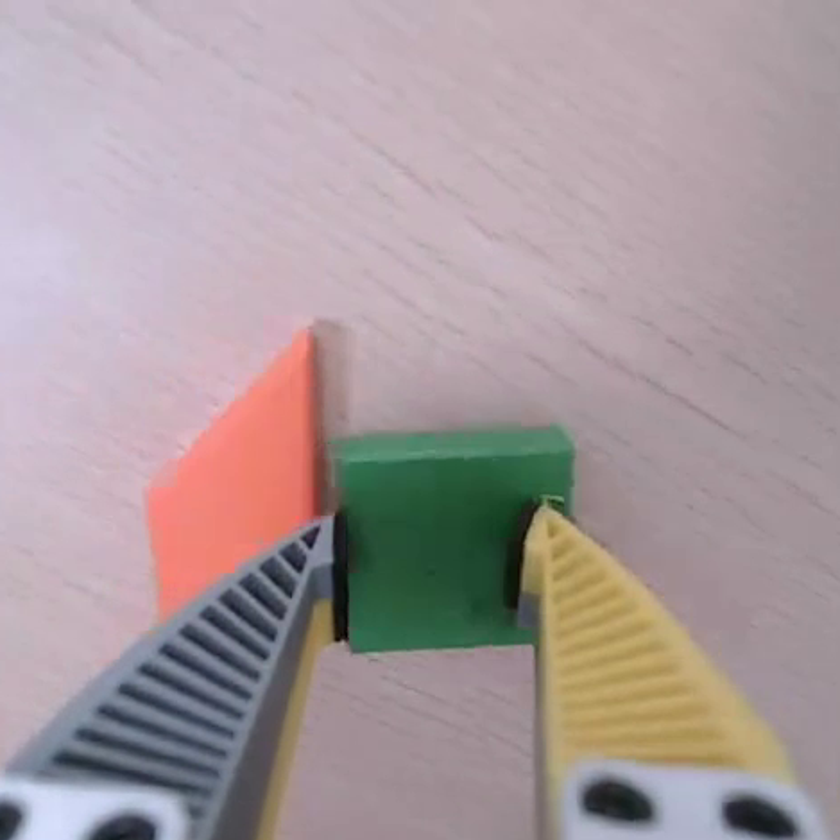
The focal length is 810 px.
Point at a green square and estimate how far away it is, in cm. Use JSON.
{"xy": [432, 502], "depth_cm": 11.6}
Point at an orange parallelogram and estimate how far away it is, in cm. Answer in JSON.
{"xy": [237, 493], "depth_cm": 12.0}
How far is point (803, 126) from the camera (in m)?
0.108
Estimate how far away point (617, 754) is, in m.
0.082
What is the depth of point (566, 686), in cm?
9.1
